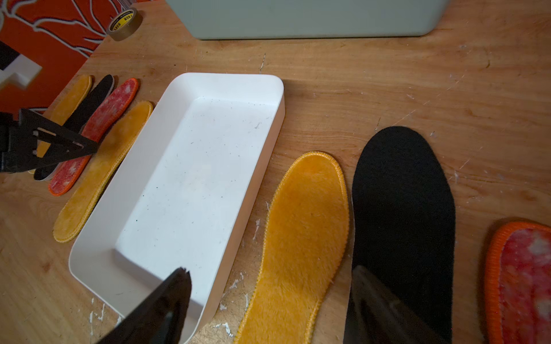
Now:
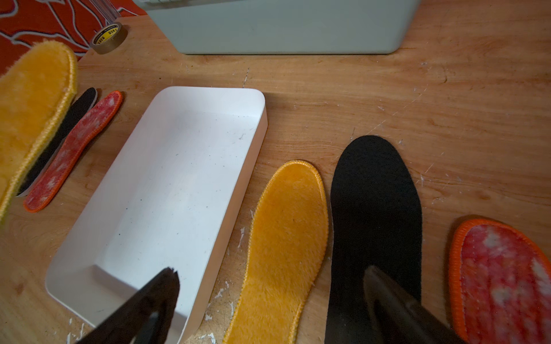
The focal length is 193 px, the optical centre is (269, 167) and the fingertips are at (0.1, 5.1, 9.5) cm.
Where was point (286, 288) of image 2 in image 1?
[303, 284]
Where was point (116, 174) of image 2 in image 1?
[132, 161]
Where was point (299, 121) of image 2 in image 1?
[319, 110]
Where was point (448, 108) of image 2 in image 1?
[491, 96]
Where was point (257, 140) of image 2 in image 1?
[274, 129]
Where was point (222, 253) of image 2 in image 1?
[237, 244]
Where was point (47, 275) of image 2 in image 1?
[70, 256]
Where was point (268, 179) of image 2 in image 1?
[285, 171]
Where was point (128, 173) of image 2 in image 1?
[144, 160]
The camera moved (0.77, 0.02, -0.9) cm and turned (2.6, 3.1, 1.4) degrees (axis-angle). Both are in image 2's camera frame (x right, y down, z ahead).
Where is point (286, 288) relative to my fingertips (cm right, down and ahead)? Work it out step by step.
Same point in image 1: (303, 284)
Lens distortion: small
Without the rotation = (303, 284) rotated by (-2.6, -3.1, -1.4) degrees = (296, 294)
Shift in x = 296 - 286 = 10 px
Pixels from centre = 296 - 269 = 27 px
Depth = (focal length * move right - pixels from centre * move ahead) / shift = (193 * 0.77 - 27 * (-0.9)) / 10 = (148.61 - (-24.3)) / 10 = 172.91 / 10 = 17.3 cm
Right of the camera: about 1.5 cm
Down from the camera: about 10.1 cm
Offset = (right, down, depth) - fingertips = (1.5, 10.1, 17.3) - (0.1, 5.1, 9.5) = (1.4, 5.0, 7.8) cm
Between the fingers? no
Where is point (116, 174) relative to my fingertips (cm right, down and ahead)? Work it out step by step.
Same point in image 1: (132, 161)
Lens distortion: small
Without the rotation = (132, 161) rotated by (-2.6, -3.1, -1.4) degrees = (116, 173)
Shift in y = 173 - 174 = -1 px, too small to triangulate
Depth: about 25.4 cm
Right of the camera = (x - centre x) * depth / focal length = (116 - 269) * 25.4 / 193 = -20.1 cm
Down from the camera = (y - centre y) * depth / focal length = (174 - 167) * 25.4 / 193 = 0.9 cm
Offset = (right, down, depth) - fingertips = (-20.1, 0.9, 25.4) - (0.1, 5.1, 9.5) = (-20.2, -4.2, 15.9) cm
Between the fingers? no
